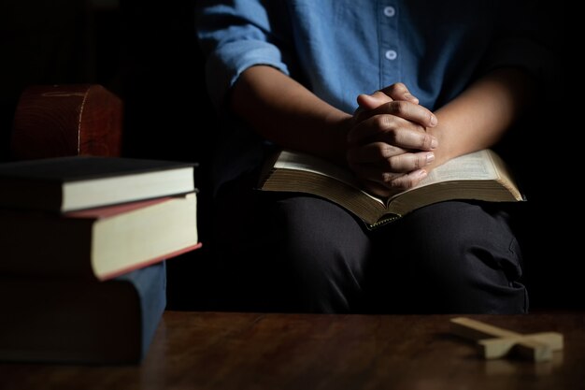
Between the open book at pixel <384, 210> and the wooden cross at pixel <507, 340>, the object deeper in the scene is the open book.
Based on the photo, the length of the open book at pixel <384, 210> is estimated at 297 millimeters.
